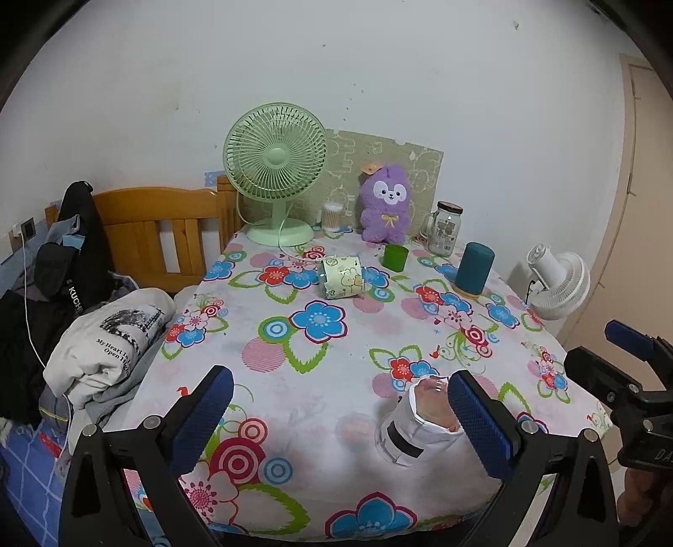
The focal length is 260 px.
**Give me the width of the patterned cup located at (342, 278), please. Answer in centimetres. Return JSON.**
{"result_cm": 6.9}

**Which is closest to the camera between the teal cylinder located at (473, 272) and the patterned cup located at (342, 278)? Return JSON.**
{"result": "patterned cup"}

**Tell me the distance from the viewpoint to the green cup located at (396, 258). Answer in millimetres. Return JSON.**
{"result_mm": 528}

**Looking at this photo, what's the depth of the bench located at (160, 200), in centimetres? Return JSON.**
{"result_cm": 59.7}

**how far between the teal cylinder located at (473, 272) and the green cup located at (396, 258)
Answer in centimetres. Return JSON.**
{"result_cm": 16.5}

